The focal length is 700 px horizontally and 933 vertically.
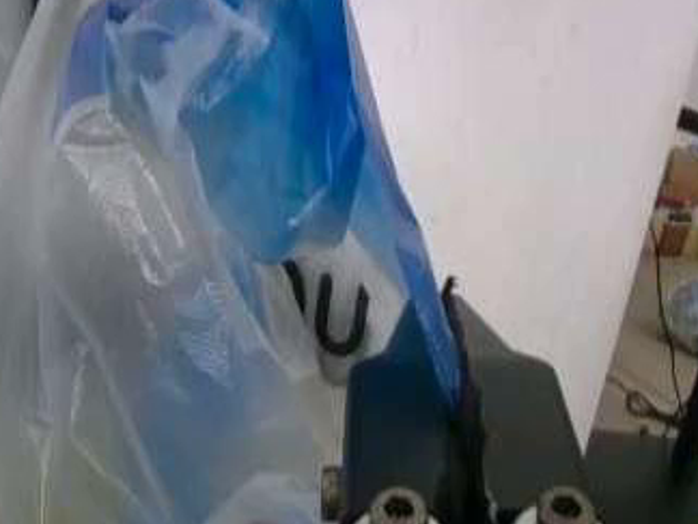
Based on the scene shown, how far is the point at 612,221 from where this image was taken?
1.875 feet

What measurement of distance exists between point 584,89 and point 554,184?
0.176 feet

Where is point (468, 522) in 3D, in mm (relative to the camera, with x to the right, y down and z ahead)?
(18, 28, 99)

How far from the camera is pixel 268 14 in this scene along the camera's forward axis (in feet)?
0.449

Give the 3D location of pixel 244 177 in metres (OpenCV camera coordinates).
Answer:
(-0.021, -0.013, 0.146)

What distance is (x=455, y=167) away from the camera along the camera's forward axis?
43.5 centimetres

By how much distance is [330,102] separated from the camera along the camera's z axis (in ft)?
0.446

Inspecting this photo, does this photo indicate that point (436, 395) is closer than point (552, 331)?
Yes

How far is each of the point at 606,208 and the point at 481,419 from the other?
49.0 centimetres

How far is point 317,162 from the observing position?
139 mm

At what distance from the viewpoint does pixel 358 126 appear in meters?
0.135

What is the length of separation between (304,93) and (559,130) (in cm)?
39.3

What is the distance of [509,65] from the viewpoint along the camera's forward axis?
44.2cm

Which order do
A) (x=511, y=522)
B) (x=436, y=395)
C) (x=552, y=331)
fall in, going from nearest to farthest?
(x=511, y=522) < (x=436, y=395) < (x=552, y=331)

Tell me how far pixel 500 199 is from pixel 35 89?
0.315m

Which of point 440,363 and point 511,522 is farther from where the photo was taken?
point 440,363

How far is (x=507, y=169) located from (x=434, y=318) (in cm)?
35.4

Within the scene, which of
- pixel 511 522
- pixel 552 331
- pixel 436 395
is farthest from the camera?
pixel 552 331

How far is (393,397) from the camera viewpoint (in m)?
0.121

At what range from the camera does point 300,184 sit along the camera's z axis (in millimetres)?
142

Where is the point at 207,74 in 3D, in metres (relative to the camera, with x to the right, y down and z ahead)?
(-0.028, -0.028, 0.143)
